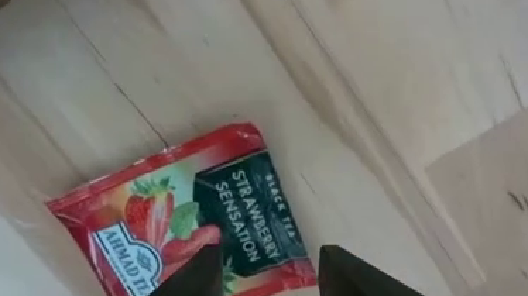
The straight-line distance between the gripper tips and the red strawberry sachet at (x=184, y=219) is 53 mm.
